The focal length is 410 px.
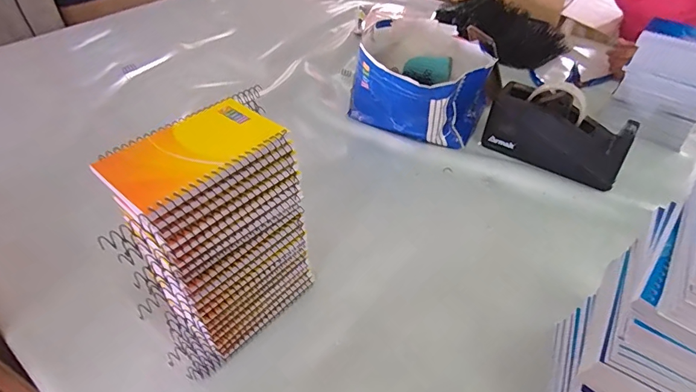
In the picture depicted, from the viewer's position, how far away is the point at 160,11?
40.45 inches

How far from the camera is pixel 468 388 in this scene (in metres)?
0.414

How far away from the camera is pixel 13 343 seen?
40.4 cm

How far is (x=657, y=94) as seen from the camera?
0.646 m

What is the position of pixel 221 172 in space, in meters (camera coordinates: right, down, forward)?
(-0.095, -0.017, 0.310)

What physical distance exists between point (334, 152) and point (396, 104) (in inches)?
4.78

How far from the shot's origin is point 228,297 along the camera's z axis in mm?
383

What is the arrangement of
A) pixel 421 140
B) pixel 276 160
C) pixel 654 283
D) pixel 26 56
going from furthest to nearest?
1. pixel 26 56
2. pixel 421 140
3. pixel 276 160
4. pixel 654 283

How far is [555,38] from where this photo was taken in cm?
90.1

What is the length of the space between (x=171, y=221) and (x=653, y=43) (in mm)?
709

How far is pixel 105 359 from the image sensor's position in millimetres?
407

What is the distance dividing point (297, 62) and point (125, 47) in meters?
0.423

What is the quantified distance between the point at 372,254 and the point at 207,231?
9.53 inches

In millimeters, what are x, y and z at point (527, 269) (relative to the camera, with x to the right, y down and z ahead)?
(217, 89, 499)

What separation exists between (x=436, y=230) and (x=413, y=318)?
126 millimetres

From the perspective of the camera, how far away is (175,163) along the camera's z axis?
0.314m

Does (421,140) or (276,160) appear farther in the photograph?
(421,140)

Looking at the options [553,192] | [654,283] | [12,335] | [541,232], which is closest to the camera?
[654,283]

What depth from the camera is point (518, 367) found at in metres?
0.426

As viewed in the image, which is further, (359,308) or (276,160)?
(359,308)

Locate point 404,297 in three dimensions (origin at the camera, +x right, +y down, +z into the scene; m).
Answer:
(0.066, 0.118, 0.479)

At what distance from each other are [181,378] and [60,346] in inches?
5.13

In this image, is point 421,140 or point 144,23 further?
point 144,23
